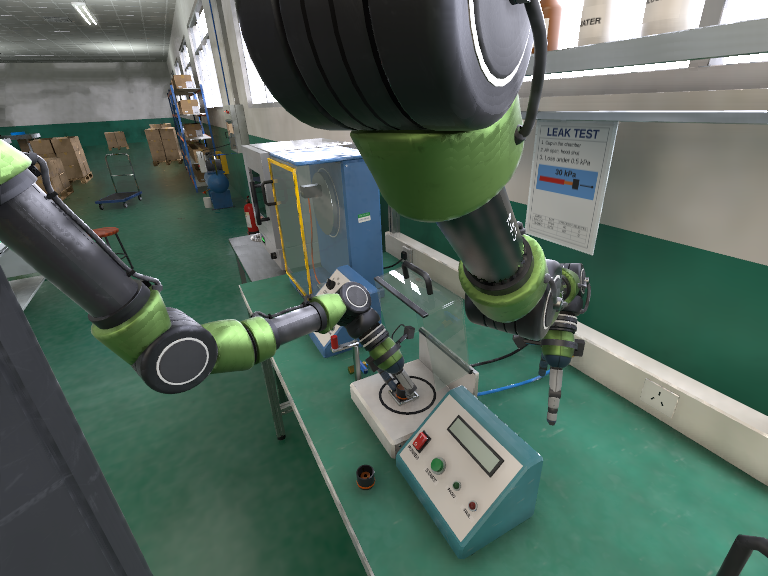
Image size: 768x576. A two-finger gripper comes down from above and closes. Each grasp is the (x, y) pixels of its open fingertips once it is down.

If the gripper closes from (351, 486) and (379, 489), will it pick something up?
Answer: Yes

